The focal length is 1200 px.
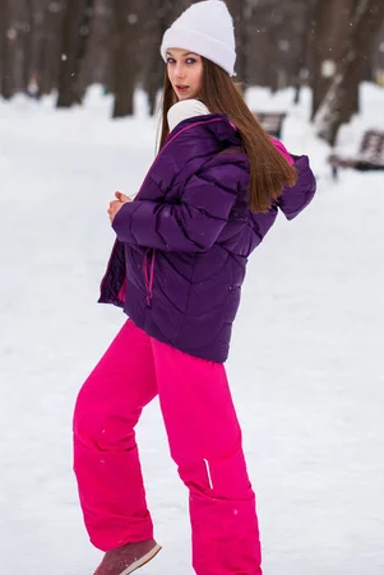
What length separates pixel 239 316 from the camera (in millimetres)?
8316

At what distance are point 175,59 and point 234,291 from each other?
691 millimetres

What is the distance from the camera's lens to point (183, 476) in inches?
137

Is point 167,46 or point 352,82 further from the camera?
point 352,82

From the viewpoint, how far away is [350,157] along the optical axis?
713 inches

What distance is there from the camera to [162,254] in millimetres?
3323

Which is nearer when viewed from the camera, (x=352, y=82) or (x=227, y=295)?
(x=227, y=295)

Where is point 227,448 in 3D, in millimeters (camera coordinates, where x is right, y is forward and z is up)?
(102, 3419, -459)

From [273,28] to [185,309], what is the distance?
2131 inches

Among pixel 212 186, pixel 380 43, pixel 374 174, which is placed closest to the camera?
pixel 212 186

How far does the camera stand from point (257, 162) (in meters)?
3.26

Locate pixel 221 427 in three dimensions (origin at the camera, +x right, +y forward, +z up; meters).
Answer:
(0.08, 3.41, -0.40)

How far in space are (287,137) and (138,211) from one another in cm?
1900

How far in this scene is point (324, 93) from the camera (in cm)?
2308

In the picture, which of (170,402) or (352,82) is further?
(352,82)

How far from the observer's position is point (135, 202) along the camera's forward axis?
10.8 ft

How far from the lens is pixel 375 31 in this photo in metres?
19.9

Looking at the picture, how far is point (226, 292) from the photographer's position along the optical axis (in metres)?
3.36

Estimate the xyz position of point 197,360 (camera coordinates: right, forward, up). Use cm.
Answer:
(1, 337, -20)

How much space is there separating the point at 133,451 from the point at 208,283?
2.01ft

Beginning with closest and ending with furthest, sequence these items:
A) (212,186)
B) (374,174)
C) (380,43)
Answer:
(212,186) < (374,174) < (380,43)

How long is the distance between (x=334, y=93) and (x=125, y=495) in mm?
17275

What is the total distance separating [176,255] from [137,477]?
729mm
